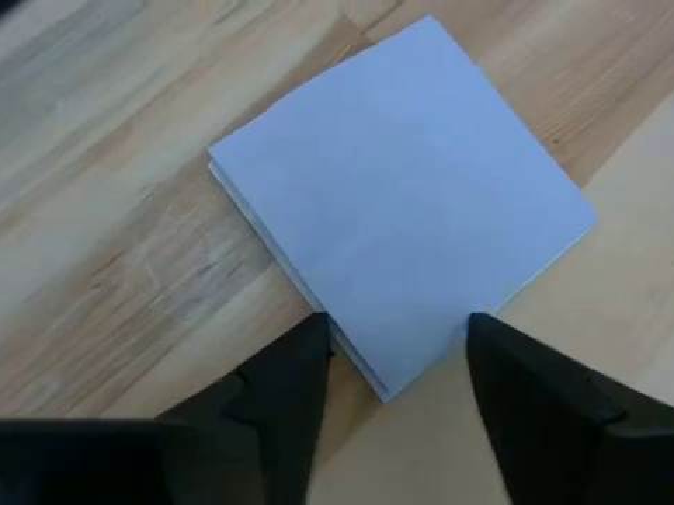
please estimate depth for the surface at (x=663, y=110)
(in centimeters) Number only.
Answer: 13.4
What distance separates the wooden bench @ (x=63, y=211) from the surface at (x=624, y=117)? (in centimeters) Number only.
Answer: 15.6
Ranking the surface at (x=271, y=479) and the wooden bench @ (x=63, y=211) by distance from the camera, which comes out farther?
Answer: wooden bench @ (x=63, y=211)
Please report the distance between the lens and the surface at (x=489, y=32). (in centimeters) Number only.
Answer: 13.4
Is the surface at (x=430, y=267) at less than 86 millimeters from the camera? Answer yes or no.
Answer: No.
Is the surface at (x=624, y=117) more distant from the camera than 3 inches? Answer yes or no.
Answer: Yes.
